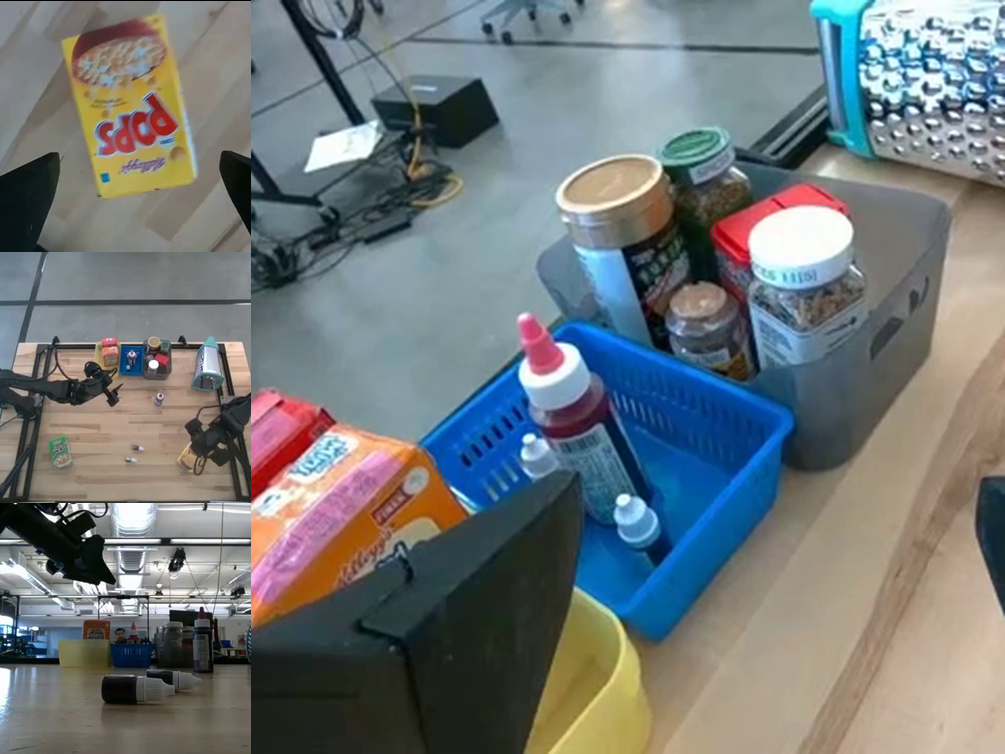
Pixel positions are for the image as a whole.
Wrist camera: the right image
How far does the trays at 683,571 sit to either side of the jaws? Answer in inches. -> left by 1.0
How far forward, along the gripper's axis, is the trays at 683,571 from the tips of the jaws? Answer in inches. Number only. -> 5.2
